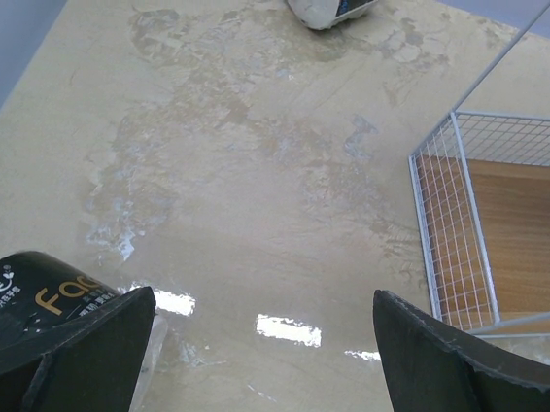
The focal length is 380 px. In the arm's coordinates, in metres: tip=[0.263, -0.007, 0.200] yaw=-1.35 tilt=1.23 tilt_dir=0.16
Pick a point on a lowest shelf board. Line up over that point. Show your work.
Lowest shelf board: at (532, 208)
Spot straight below the gripper: (235, 346)
Gap right in the picture ≈ 0.319 m
Gap up in the picture ≈ 0.149 m
Picture right, in the arm's axes = (cos(yaw), sin(yaw)) = (cos(-1.35), sin(-1.35)) = (0.219, -0.976)
Picture up, in the arm's axes = (-sin(yaw), cos(yaw)) = (0.976, 0.219)
Move = gap right * picture right + gap up * picture up = 0.319 * (0.219, -0.976) + 0.149 * (0.976, 0.219) = (0.215, -0.279) m
Target = tip + move = (0.263, -0.007) + (0.215, -0.279) = (0.478, -0.286) m
Distance to move = sqrt(0.215^2 + (-0.279)^2) = 0.352 m
Lined up to begin with (within 0.02 m)? 0.352 >= 0.02, so no
